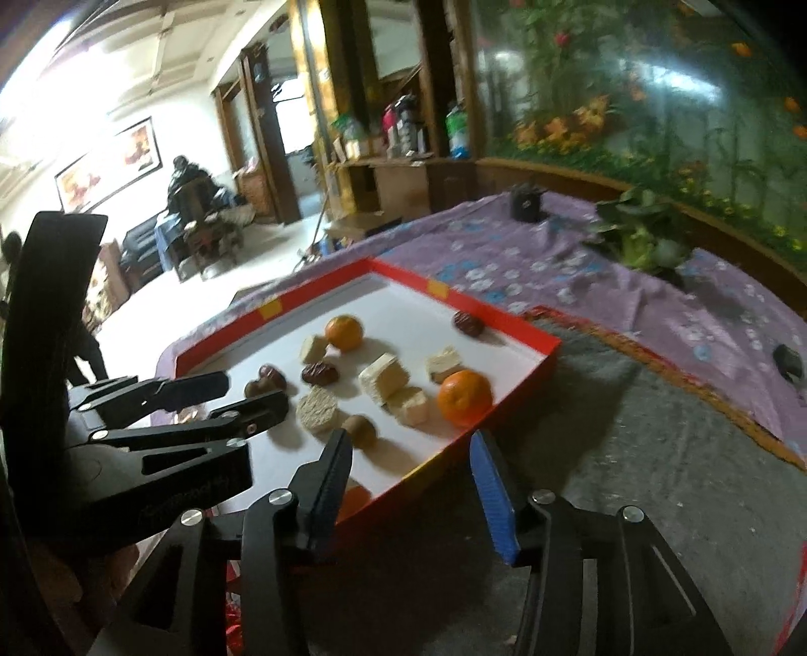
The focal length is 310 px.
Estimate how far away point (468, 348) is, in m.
0.254
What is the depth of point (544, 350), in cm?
22.2
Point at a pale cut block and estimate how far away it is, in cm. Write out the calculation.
Position in the image: (385, 377)
Opposite edges: (370, 364), (395, 392)
Size in the image = √((395 − 370)² + (392 − 364)²) = 38 px
Actual size ≈ 2.5 cm
Depth = focal length × actual size / size in the image = 310 × 2.5 / 38 = 20.4 cm
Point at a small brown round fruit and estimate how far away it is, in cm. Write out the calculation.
Position in the image: (359, 427)
Opposite edges: (351, 415), (370, 446)
Size in the image = √((370 − 351)² + (446 − 415)²) = 36 px
Actual size ≈ 2.2 cm
Depth = focal length × actual size / size in the image = 310 × 2.2 / 36 = 18.9 cm
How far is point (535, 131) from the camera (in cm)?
102.1
